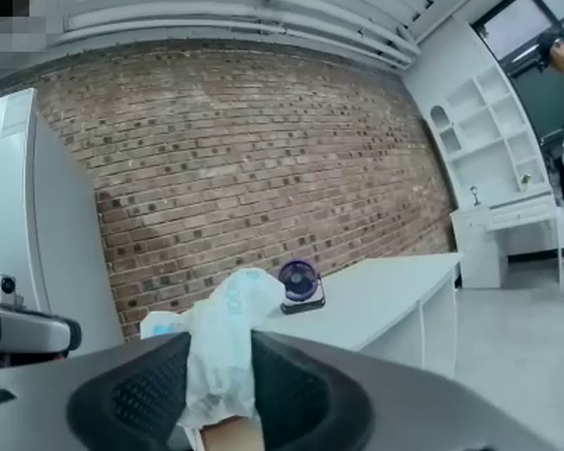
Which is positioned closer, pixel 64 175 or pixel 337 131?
pixel 64 175

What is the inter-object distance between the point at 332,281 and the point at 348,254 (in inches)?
12.17

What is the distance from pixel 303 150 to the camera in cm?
130.9

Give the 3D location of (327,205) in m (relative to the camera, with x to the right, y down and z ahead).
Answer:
(0.275, -0.117, 1.311)

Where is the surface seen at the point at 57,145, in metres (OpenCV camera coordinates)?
(-0.619, -0.245, 0.363)

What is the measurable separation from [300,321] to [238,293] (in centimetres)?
64.4

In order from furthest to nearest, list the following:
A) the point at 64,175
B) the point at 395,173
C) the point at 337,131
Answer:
the point at 395,173 → the point at 337,131 → the point at 64,175

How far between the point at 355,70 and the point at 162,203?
2.19m

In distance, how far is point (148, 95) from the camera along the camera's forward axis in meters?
0.91

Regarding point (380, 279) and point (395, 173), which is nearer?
point (380, 279)

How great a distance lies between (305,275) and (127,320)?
2.544 feet

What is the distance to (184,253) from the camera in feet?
2.87

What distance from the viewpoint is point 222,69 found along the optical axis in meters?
1.17

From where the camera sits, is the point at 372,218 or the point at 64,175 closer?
the point at 64,175

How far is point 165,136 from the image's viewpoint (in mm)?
918

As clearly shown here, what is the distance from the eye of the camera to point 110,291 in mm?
644

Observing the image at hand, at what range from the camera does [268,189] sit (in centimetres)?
113.9

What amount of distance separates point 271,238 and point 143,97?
1063mm

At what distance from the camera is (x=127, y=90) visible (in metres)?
0.85

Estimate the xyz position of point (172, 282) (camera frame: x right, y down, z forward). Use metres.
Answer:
(-0.475, 0.260, 0.827)

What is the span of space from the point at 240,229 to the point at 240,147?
1.508ft

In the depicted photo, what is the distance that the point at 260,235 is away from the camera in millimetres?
1068

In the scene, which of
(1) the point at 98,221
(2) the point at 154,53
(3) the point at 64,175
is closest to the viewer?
(3) the point at 64,175
